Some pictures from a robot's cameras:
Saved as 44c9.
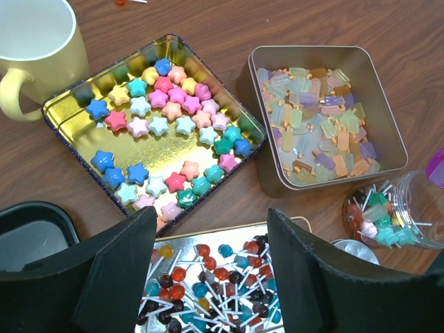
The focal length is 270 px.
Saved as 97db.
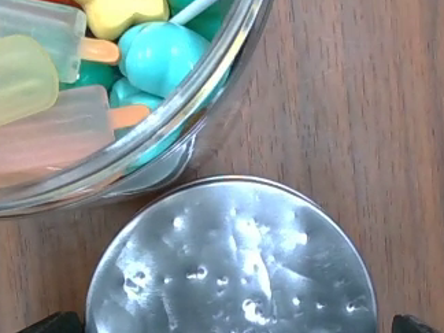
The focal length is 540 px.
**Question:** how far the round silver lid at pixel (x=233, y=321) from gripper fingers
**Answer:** Measured from the fingertips, the round silver lid at pixel (x=233, y=321) is 0.4 inches away.

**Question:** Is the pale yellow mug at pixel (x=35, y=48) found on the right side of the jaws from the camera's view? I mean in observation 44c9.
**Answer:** No

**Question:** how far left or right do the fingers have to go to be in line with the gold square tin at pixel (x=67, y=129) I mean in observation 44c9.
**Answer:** For the fingers to line up with the gold square tin at pixel (x=67, y=129), the hand should shift 6.5 inches left.

